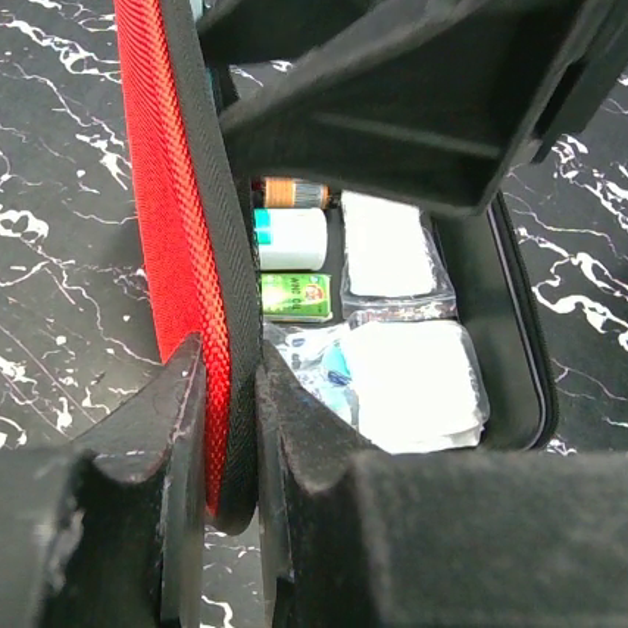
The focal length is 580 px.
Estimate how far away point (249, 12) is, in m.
0.175
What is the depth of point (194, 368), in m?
0.117
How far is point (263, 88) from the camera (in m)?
0.146
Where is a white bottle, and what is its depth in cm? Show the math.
Pixel: (290, 234)
Edge pixels: (291, 209), (291, 269)
Apparent span = 269 - 209 = 60 px
Physical span ≈ 4.3 cm
Depth = focal length × physical span / apparent span = 580 × 4.3 / 60 = 41.6 cm
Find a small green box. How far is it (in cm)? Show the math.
Pixel: (297, 297)
Edge pixels: (296, 274), (296, 322)
Apparent span = 322 - 274 = 48 px
Physical span ≈ 3.5 cm
Depth = focal length × physical span / apparent span = 580 × 3.5 / 48 = 42.3 cm
